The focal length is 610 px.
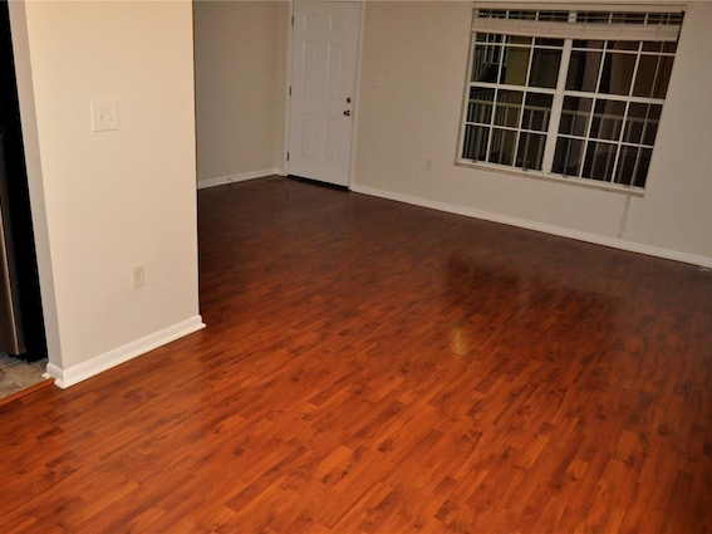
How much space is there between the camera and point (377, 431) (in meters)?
2.66

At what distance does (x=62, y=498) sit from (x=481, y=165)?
193 inches

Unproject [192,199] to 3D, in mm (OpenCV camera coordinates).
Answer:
(-861, -358, 3199)

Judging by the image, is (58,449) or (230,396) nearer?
(58,449)

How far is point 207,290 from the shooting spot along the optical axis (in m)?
3.96

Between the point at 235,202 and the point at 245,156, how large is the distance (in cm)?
112

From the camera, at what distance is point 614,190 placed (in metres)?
5.42

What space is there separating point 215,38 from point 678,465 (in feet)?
18.1

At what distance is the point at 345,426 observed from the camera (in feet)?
8.77

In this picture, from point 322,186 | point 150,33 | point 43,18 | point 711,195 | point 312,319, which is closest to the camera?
point 43,18

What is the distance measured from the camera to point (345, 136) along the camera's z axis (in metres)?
6.81

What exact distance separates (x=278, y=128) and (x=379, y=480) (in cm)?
557

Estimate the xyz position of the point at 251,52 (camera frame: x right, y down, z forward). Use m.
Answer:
(-1.14, -2.35, 6.66)

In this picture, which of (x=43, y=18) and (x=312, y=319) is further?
(x=312, y=319)

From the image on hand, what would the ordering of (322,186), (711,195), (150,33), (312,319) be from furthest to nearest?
(322,186) → (711,195) → (312,319) → (150,33)

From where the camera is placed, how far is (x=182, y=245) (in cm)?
323

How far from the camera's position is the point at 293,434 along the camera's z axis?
102 inches

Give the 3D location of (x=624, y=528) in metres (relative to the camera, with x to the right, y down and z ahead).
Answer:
(0.97, 0.94, 2.22)

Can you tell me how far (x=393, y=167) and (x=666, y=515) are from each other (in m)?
4.77

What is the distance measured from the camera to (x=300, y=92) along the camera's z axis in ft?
23.0

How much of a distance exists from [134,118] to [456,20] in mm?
3963

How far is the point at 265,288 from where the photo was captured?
4.07 m

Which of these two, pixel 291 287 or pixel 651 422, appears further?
pixel 291 287
